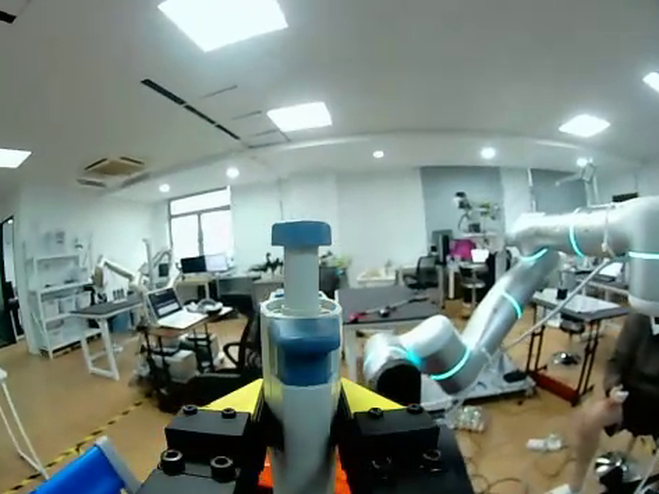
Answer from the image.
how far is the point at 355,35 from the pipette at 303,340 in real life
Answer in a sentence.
As the crow flies, the pipette at 303,340 to the point at 355,35 is 2.2 metres.
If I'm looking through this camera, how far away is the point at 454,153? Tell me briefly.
The scene depth at the point at 454,153 is 4.3 metres.
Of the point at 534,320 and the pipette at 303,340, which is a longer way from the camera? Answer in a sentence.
Between the point at 534,320 and the pipette at 303,340, the object deeper in the scene is the point at 534,320.
